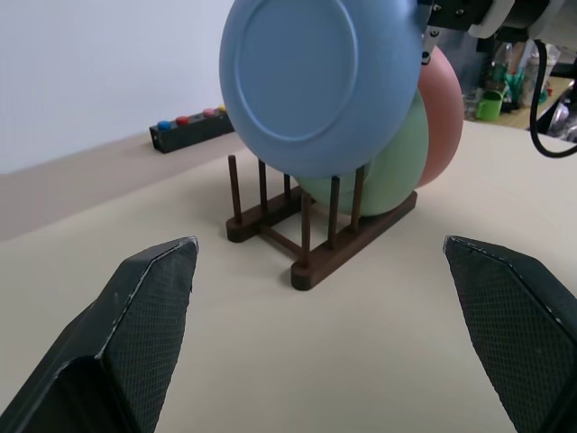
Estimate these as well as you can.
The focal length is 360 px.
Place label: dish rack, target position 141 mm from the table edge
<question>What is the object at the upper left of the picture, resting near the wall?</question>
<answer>It is a black box with coloured buttons on top.</answer>
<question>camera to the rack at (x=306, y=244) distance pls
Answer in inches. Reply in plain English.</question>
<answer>It's 11.7 in away.</answer>
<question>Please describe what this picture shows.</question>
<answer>The picture shows coloured plates at a dark wooden dish rack on a pale tabletop, with a robotic arm at the upper right and two black gripper fingers in the foreground.</answer>
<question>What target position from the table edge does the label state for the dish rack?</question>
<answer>141 mm</answer>
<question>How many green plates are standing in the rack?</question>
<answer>One</answer>
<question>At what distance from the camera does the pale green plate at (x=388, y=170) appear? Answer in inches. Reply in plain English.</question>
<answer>It's 12.1 in away.</answer>
